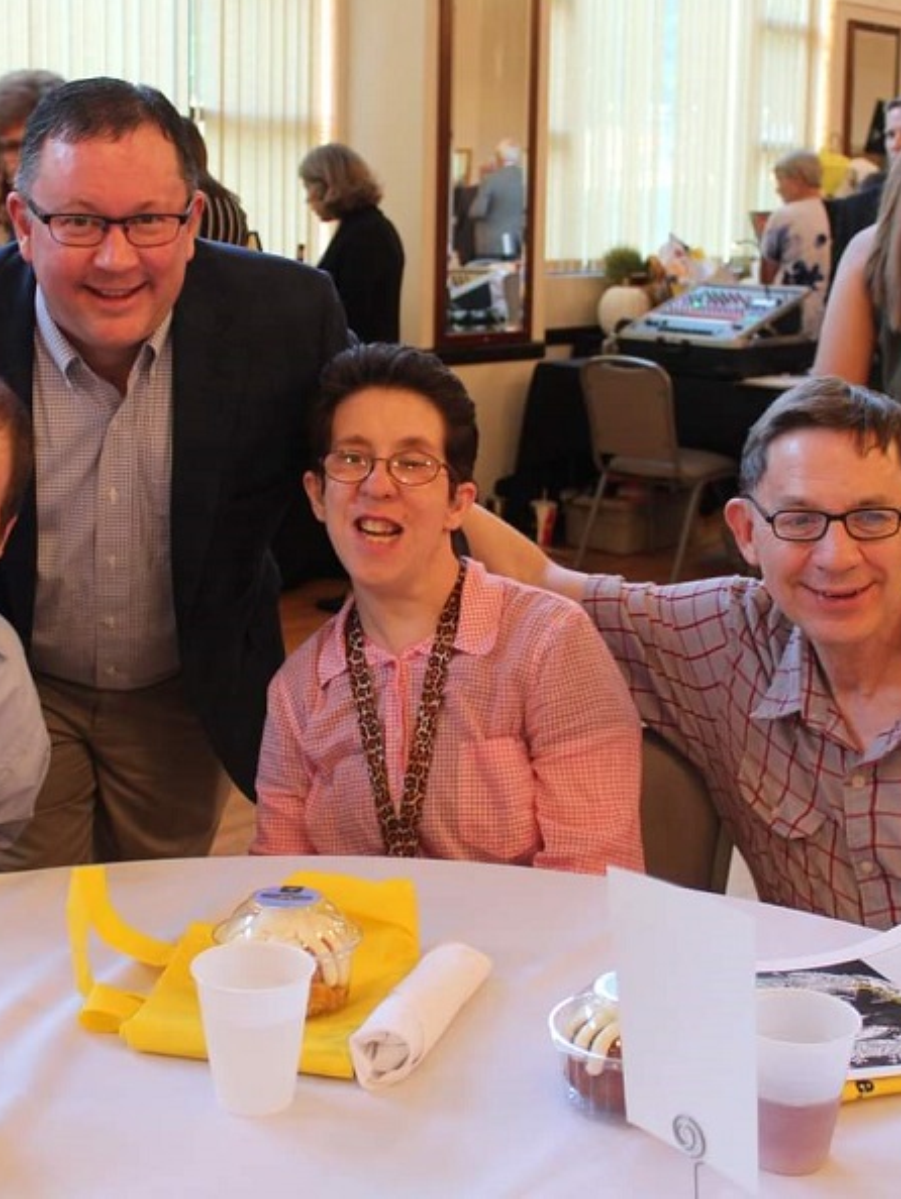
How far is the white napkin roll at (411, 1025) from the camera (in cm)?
127.1
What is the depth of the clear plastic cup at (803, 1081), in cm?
110.4
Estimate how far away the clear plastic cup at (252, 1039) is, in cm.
118.0
